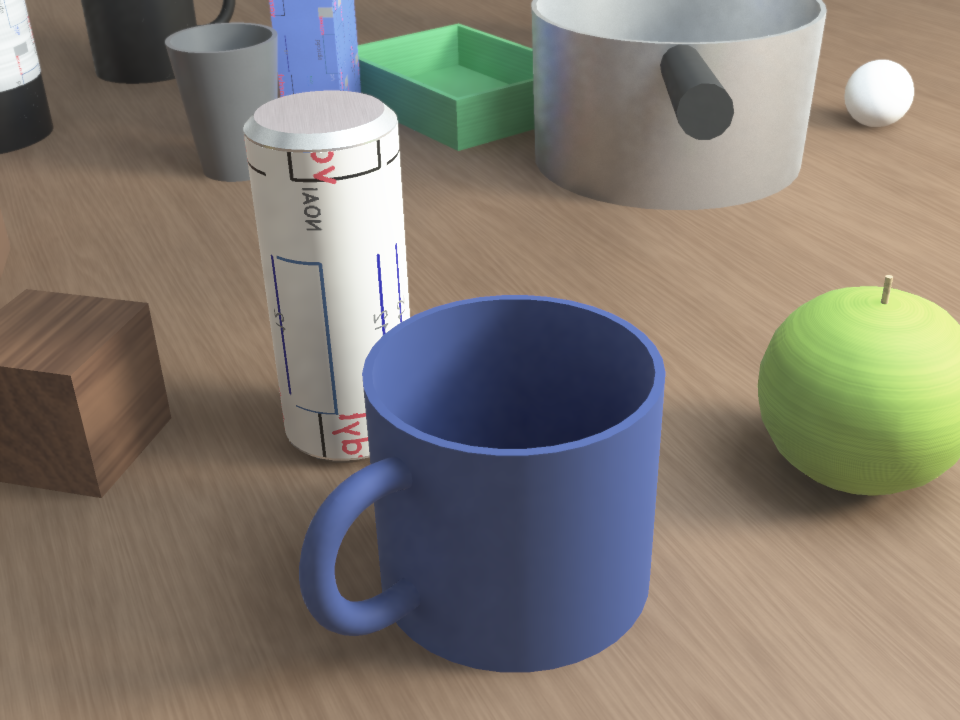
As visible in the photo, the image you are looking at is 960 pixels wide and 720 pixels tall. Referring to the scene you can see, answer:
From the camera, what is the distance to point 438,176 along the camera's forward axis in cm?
68.4

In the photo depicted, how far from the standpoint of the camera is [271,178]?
374 millimetres

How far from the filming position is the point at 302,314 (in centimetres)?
39.8

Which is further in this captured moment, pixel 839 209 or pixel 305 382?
pixel 839 209

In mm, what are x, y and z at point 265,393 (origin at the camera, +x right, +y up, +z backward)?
(-92, -14, -479)

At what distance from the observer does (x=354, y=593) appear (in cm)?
37.3

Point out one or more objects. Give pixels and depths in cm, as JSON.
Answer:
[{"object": "cube", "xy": [76, 390], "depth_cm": 39.6}, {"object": "ball", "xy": [879, 93], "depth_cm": 71.2}]

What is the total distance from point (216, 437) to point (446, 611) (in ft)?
0.518

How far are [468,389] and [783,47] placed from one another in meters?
0.320

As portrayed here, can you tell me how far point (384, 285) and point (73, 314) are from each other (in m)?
0.126

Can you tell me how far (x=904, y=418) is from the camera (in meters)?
0.368

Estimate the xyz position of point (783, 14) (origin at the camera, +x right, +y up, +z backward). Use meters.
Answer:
(0.188, 0.215, -0.692)

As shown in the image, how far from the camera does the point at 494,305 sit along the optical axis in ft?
1.229

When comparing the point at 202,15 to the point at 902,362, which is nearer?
the point at 902,362

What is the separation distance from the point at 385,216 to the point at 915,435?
194 mm

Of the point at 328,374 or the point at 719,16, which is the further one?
the point at 719,16

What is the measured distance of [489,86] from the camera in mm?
823

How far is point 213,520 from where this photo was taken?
40.7 cm
